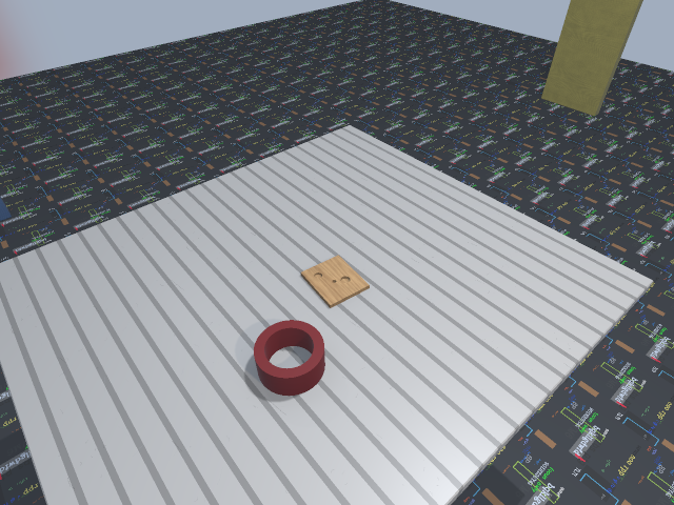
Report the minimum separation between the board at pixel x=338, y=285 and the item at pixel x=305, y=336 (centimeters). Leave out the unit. 8.1
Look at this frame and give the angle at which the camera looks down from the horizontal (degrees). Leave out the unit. 42
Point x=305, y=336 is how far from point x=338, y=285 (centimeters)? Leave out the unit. 15.2
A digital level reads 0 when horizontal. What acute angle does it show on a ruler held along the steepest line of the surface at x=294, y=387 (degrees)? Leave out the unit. 90
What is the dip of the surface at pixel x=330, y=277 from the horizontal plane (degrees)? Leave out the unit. 2
